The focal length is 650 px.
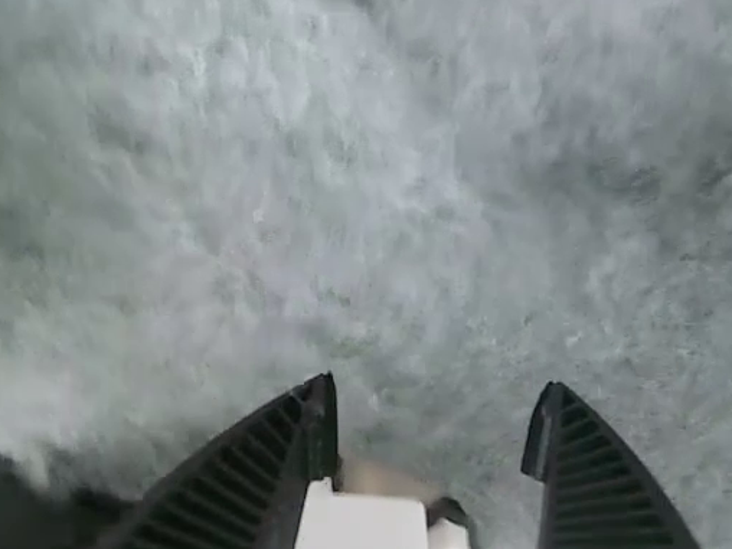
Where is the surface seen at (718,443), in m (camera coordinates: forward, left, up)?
(0.225, -0.125, -0.060)

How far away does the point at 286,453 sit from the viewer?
10.9 centimetres

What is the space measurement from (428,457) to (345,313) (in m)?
0.06

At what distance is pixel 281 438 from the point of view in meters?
0.11

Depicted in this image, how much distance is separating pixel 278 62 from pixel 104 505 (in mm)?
170

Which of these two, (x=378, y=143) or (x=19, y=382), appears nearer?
(x=378, y=143)

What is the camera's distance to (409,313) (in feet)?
0.70

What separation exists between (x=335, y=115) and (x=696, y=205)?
11.3cm

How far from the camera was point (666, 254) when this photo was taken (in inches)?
7.97

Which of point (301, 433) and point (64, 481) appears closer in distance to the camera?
point (301, 433)

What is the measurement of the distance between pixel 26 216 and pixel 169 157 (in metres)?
0.05

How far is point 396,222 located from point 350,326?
0.04 m

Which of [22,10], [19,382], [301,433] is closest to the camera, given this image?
[301,433]

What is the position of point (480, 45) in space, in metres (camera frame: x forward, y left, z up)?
(0.186, -0.033, 0.065)

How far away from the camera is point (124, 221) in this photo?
0.675 ft

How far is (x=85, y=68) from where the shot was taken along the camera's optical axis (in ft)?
0.63

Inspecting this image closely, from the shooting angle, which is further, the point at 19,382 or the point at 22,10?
the point at 19,382

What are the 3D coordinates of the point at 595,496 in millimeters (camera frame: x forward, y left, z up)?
(95, -34, -33)

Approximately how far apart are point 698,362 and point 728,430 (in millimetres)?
31

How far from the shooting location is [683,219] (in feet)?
0.65

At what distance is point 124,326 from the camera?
0.22 metres

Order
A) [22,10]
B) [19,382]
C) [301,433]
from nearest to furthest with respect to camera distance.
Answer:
1. [301,433]
2. [22,10]
3. [19,382]

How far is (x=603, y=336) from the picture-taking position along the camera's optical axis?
21.3 centimetres
